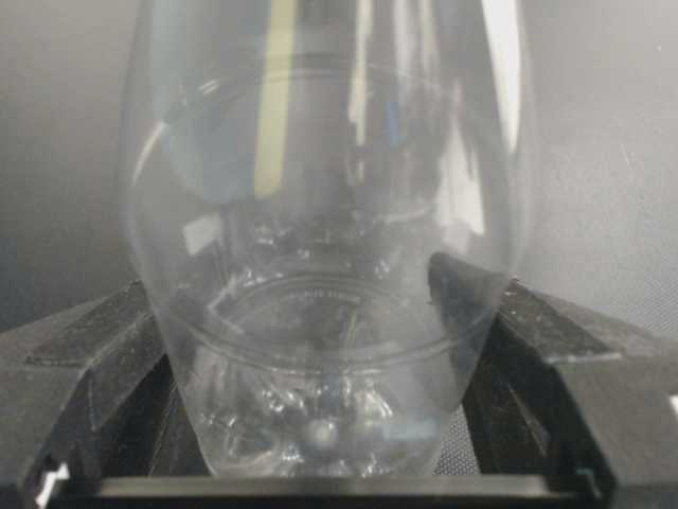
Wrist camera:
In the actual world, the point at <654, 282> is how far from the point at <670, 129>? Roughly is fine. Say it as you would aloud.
fifty millimetres
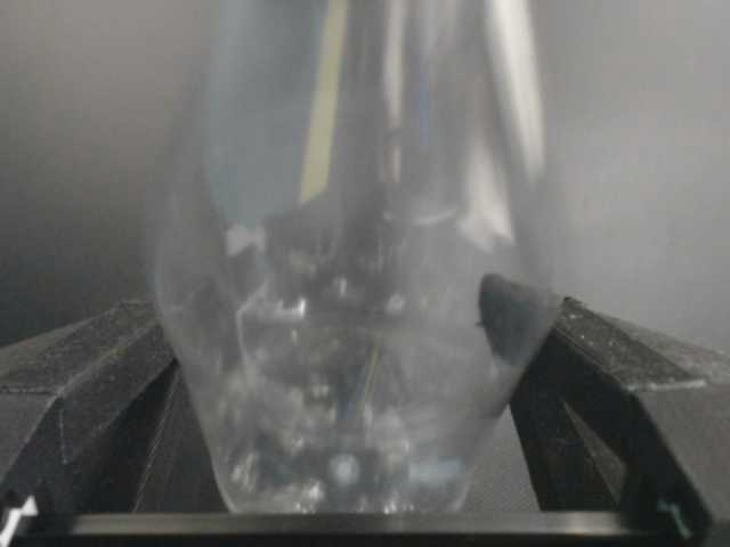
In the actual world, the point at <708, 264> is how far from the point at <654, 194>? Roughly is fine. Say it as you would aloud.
twenty-four millimetres
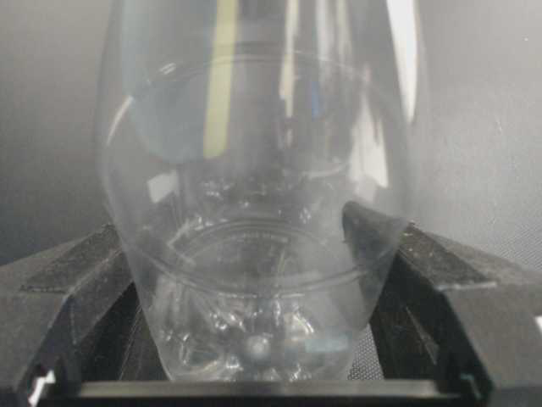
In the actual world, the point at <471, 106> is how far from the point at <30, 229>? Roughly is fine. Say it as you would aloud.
one hundred forty-seven millimetres
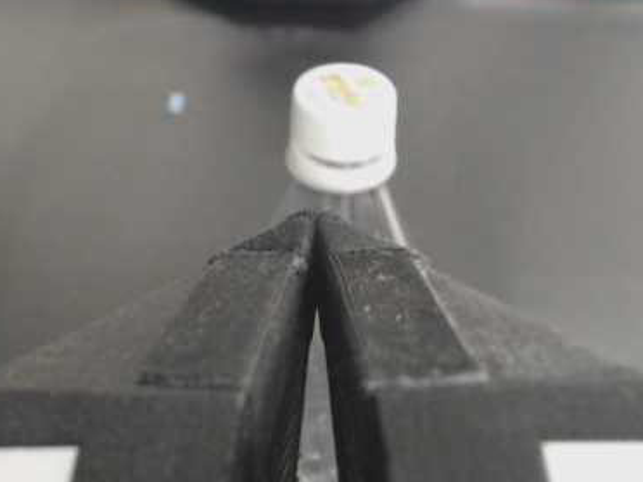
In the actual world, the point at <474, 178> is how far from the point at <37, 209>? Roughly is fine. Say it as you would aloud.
one hundred eighty-seven millimetres
